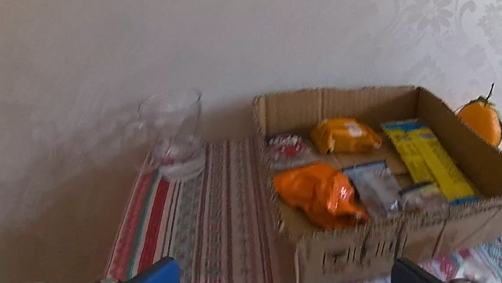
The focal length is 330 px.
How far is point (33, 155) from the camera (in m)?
0.42
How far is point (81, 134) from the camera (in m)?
0.42
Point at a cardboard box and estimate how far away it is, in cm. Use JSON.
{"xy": [320, 257], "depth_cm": 23.8}
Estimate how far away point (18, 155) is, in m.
0.41
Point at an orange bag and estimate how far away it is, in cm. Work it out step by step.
Pixel: (317, 189)
Edges: (300, 208), (350, 182)
Size in the image = √((350 − 300)² + (208 − 182)²) = 56 px
True size ≈ 6.0 cm
Distance from the camera = focal length × true size ÷ size in the image = 330 × 6.0 ÷ 56 = 35.4 cm
